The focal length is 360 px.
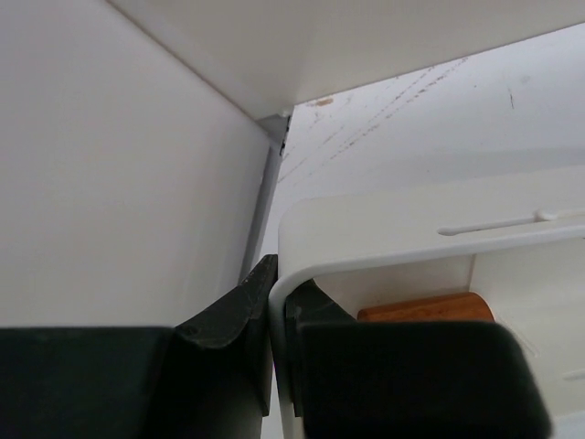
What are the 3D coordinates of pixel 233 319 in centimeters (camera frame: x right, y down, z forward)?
(-1.4, 2.2, 8.2)

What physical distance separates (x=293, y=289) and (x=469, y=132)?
1.055ft

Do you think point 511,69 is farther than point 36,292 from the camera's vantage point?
No

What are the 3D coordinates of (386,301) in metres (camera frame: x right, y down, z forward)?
(0.046, 0.039, 0.180)

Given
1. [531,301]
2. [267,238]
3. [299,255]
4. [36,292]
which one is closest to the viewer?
[299,255]

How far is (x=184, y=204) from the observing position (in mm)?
518

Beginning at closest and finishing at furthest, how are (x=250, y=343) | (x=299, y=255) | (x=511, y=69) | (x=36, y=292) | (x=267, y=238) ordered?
(x=250, y=343) → (x=299, y=255) → (x=511, y=69) → (x=36, y=292) → (x=267, y=238)

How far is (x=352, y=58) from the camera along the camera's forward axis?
42.3 centimetres

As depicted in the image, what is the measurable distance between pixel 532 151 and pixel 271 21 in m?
0.30

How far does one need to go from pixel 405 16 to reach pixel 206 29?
0.24 m

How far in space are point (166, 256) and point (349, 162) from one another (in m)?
0.28

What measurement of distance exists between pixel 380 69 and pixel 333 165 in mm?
128

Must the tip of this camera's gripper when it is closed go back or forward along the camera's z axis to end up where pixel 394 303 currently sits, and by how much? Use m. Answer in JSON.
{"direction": "forward", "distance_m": 0.033}

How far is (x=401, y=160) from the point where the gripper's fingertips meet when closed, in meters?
0.28

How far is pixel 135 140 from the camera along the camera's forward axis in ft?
1.51

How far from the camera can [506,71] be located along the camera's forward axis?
34.5cm

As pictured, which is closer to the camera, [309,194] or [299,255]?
[299,255]

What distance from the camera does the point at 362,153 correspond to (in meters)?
0.43

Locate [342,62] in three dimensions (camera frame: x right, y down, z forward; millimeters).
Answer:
(58, -198, 436)

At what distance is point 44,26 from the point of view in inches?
14.97

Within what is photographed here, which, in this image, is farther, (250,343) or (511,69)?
(511,69)

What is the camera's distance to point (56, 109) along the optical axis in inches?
15.29

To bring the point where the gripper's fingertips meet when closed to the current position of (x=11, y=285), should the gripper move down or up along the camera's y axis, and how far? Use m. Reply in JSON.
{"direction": "down", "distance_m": 0.046}

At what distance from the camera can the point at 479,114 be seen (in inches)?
13.78

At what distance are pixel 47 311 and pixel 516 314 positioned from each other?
435mm

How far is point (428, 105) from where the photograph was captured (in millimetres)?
392

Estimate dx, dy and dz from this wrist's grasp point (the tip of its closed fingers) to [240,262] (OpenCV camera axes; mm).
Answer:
(-85, 47, 453)
